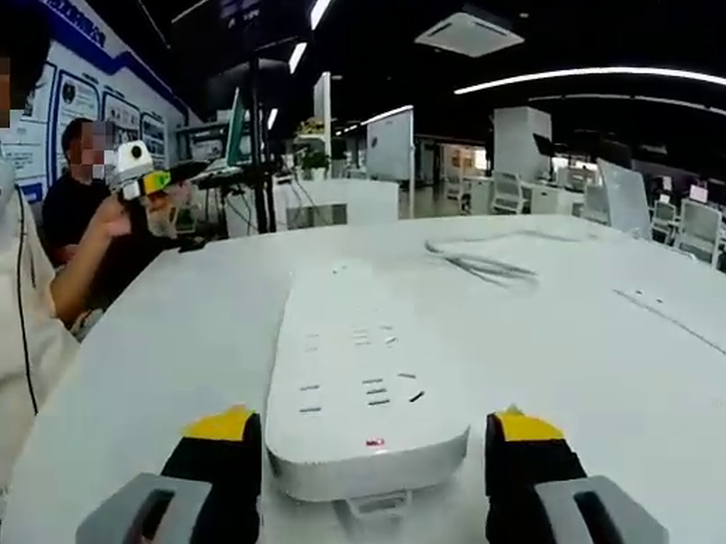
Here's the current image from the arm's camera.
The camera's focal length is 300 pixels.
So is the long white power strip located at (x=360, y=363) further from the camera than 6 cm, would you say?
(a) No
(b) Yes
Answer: b
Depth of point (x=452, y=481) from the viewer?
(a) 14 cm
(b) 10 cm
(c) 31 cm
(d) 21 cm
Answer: b
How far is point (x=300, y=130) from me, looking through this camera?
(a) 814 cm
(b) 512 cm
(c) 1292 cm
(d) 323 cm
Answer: d
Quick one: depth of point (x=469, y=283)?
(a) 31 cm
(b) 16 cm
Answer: a
